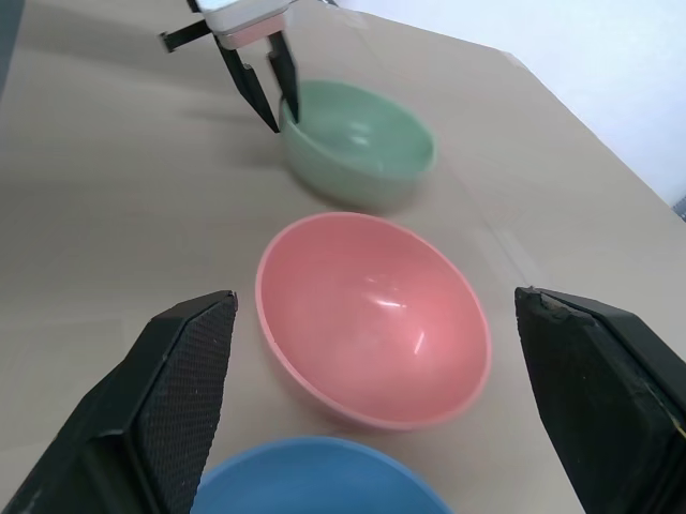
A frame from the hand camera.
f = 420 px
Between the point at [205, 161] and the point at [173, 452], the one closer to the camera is the point at [173, 452].
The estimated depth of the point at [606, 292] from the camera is 41.6 centimetres.
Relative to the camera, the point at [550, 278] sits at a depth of 39.7 centimetres.
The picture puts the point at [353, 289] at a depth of 28.6 centimetres.
